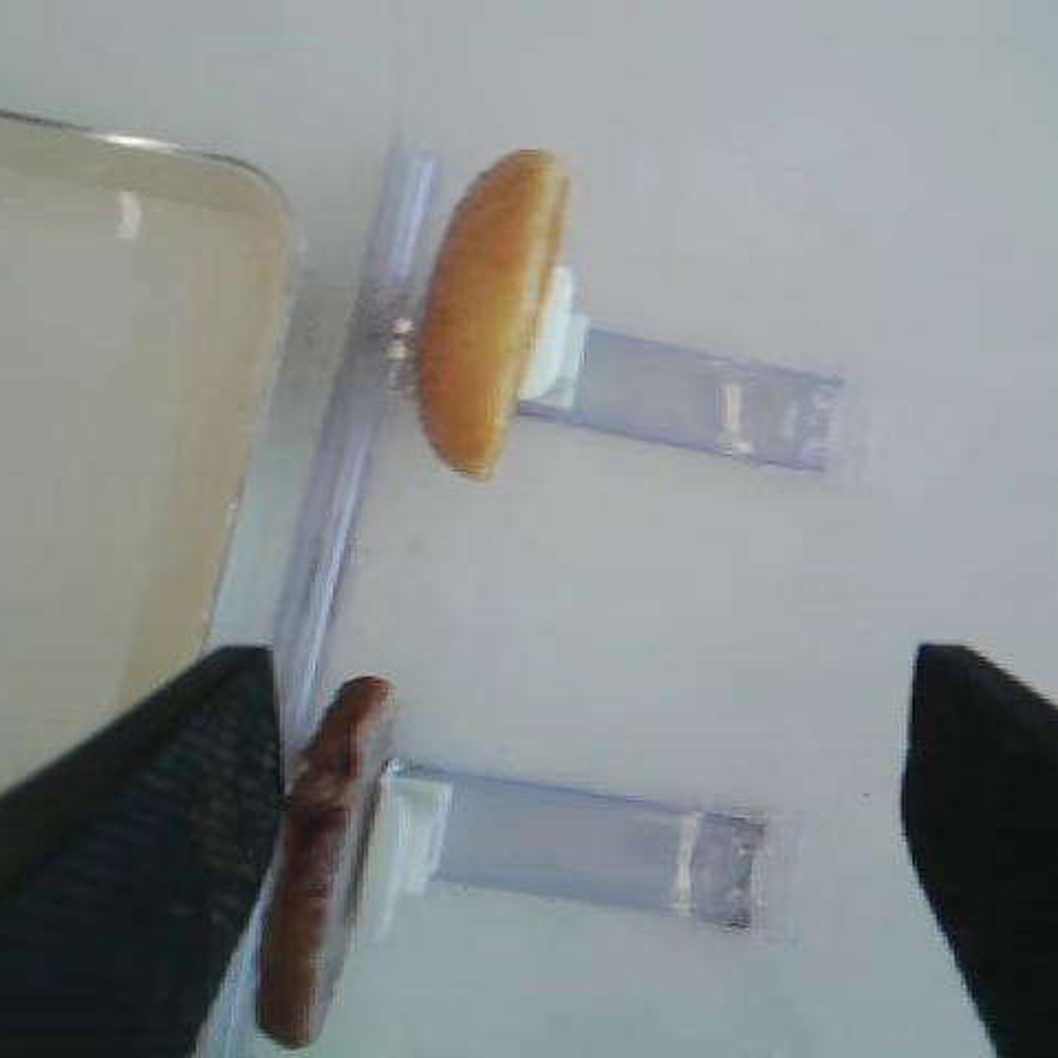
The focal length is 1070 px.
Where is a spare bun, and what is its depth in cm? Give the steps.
Location: (483, 307)
Edges: (446, 464), (525, 150)
Size in the image = √((525 - 446)² + (464 - 150)²) = 324 px
Actual size ≈ 8.6 cm
Depth = focal length · actual size / size in the image = 1070 · 8.6 / 324 = 28.4 cm
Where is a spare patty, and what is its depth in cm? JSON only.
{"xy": [320, 882], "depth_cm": 25.0}
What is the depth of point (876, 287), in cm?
36.8
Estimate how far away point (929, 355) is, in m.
0.368
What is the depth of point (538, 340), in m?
0.296
